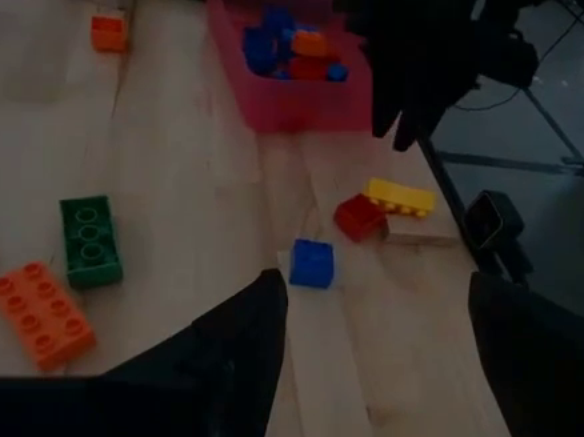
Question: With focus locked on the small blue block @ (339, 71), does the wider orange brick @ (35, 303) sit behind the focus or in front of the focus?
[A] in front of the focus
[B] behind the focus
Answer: [A] in front of the focus

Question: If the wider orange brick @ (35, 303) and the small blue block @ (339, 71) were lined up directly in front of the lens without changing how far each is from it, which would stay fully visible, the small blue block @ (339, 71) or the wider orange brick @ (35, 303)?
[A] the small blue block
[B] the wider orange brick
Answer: [B] the wider orange brick

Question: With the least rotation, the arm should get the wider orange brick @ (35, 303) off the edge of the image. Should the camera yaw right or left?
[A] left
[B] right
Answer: [B] right

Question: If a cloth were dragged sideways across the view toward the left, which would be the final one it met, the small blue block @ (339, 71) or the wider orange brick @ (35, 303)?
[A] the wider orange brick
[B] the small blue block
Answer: [A] the wider orange brick

